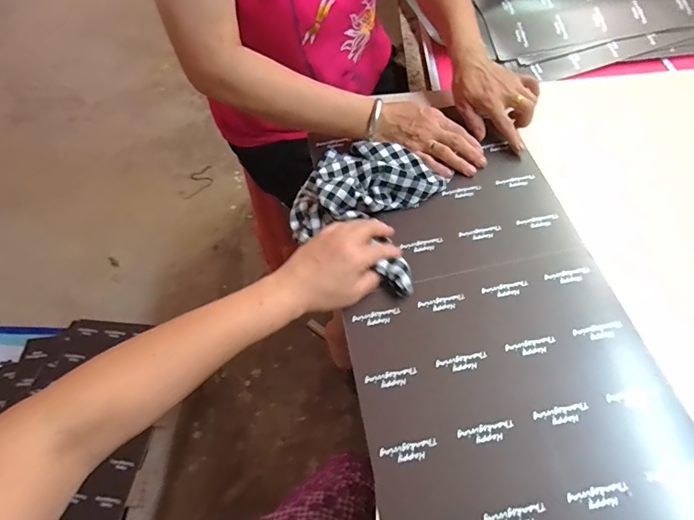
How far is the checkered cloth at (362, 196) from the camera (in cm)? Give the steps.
Opposite edges: (289, 217), (412, 286)
Actual size: about 18.2 cm
Size in the image = sqrt((412 - 289)^2 + (286 - 217)^2) = 141 px
Focal length: about 420 px
Depth = focal length * actual size / size in the image = 420 * 18.2 / 141 = 54.2 cm
